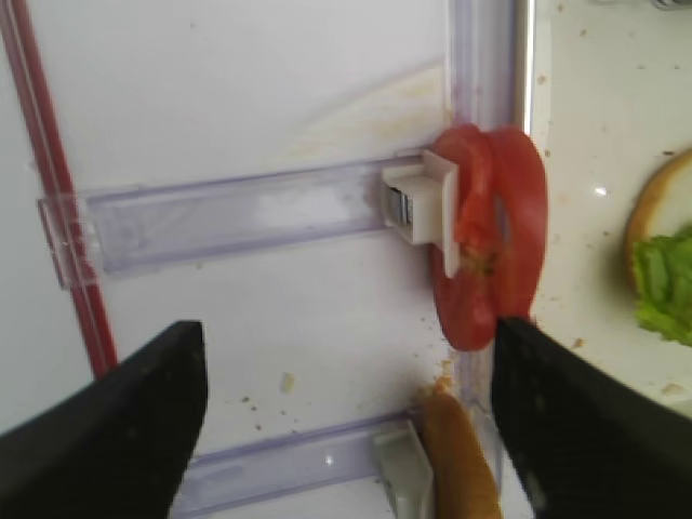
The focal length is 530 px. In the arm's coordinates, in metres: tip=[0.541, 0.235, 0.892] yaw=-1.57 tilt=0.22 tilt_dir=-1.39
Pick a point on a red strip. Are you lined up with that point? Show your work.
Red strip: at (15, 21)
Going straight down, the gripper lands at: (290, 212)
Error right in the picture ≈ -0.093 m
Error up in the picture ≈ 0.075 m
Picture right, in the arm's axes = (cos(yaw), sin(yaw)) = (cos(-1.57), sin(-1.57)) = (0.001, -1.000)
Picture up, in the arm's axes = (-sin(yaw), cos(yaw)) = (1.000, 0.001)
Move = error right * picture right + error up * picture up = -0.093 * (0.001, -1.000) + 0.075 * (1.000, 0.001) = (0.075, 0.093) m
Goal = tip + move = (0.541, 0.235) + (0.075, 0.093) = (0.616, 0.328) m
Distance to move = sqrt(0.075^2 + 0.093^2) = 0.119 m
Lined up (within 0.02 m)? 0.119 >= 0.02, so no
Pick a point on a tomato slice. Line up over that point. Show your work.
Tomato slice: at (493, 285)
Going straight down, the gripper lands at: (290, 212)
Error right in the picture ≈ 0.067 m
Error up in the picture ≈ -0.016 m
Picture right, in the arm's axes = (cos(yaw), sin(yaw)) = (cos(-1.57), sin(-1.57)) = (0.001, -1.000)
Picture up, in the arm's axes = (-sin(yaw), cos(yaw)) = (1.000, 0.001)
Move = error right * picture right + error up * picture up = 0.067 * (0.001, -1.000) + (-0.016) * (1.000, 0.001) = (-0.016, -0.067) m
Goal = tip + move = (0.541, 0.235) + (-0.016, -0.067) = (0.525, 0.168) m
Distance to move = sqrt((-0.016)^2 + (-0.067)^2) = 0.069 m
Lined up already (within 0.02 m)? 0.069 >= 0.02, so no
